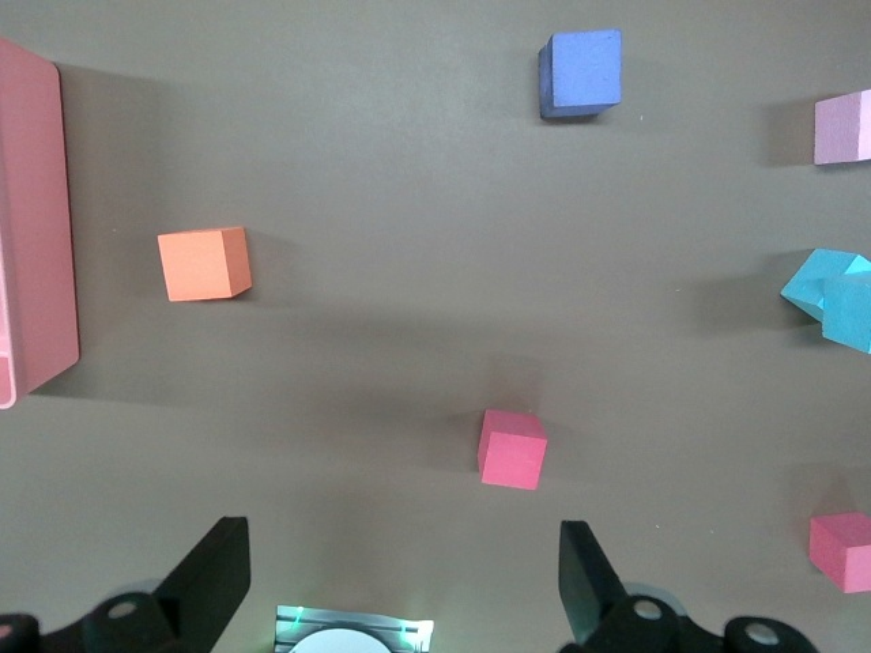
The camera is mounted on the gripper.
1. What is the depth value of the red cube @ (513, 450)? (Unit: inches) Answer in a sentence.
Its depth is about 21.1 inches.
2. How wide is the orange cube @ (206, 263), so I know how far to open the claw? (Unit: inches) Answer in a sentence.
It's about 3.3 inches across.
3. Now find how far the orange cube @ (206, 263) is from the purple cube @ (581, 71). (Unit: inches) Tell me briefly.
~14.7 inches
